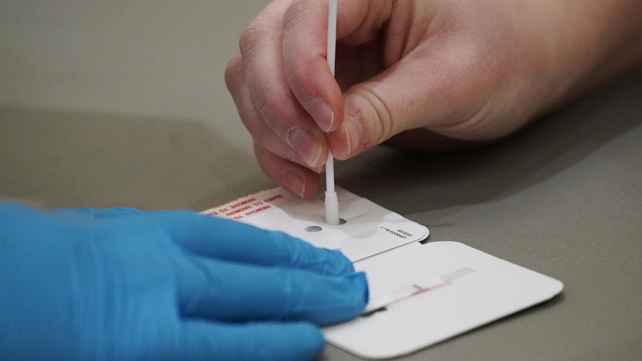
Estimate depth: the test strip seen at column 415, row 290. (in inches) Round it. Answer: The depth is 11 inches.
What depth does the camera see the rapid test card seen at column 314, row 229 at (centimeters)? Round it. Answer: 32 centimeters.
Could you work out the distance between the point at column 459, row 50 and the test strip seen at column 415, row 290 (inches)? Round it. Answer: That's roughly 4 inches.
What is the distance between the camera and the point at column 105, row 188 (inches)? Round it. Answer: Around 15 inches.
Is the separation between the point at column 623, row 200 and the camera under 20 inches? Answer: yes
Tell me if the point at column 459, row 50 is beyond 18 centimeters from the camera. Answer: yes
